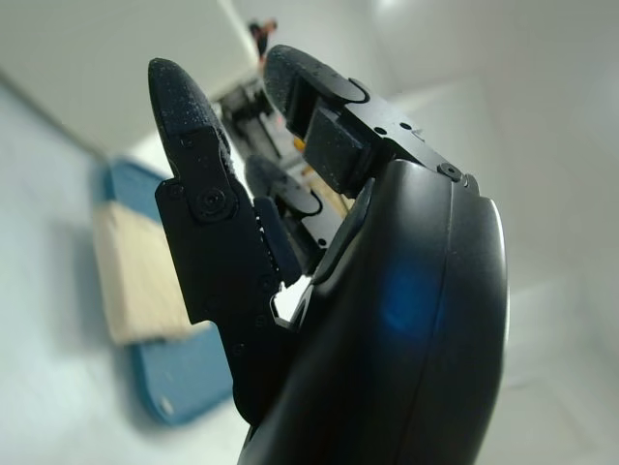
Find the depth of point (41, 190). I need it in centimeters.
19.2cm.

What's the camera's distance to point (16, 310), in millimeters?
148mm.

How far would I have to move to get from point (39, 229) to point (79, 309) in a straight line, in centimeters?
5.5cm.

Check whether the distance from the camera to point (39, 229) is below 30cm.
Yes.

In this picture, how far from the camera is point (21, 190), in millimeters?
180mm.

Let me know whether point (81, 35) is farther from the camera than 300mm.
No.

